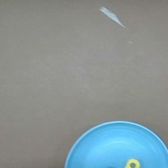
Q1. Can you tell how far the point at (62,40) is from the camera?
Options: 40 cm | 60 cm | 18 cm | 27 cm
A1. 60 cm

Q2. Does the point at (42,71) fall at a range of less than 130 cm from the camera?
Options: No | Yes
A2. Yes

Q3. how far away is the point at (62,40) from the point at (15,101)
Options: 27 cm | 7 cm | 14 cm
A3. 14 cm

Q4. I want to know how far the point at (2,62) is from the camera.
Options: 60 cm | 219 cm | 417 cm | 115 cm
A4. 60 cm

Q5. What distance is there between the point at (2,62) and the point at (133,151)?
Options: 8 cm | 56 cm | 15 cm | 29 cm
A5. 29 cm

